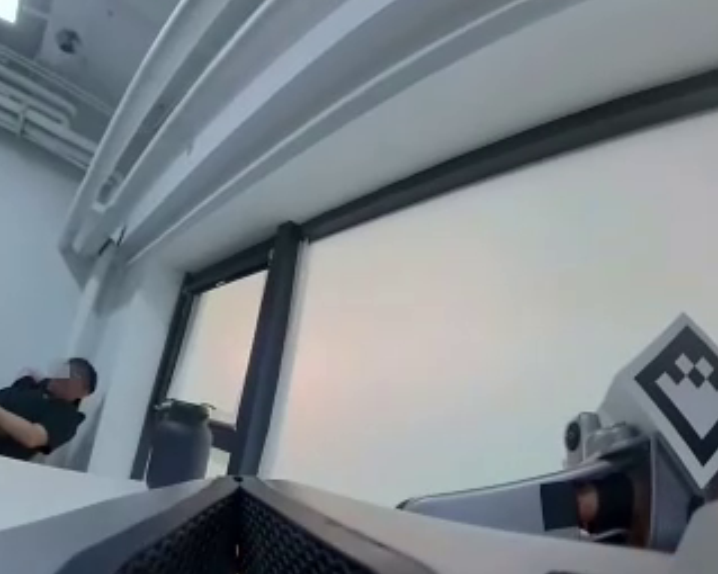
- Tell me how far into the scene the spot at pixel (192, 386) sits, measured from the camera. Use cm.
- Approximately 157.1 cm.
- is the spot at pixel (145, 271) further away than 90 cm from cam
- yes
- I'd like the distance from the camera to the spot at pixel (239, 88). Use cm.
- About 101.8 cm from the camera.
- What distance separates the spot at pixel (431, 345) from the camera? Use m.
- Looks like 0.984 m.
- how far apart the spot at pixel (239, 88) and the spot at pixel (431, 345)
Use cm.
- ~101.2 cm
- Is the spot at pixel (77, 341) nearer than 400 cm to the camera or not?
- yes
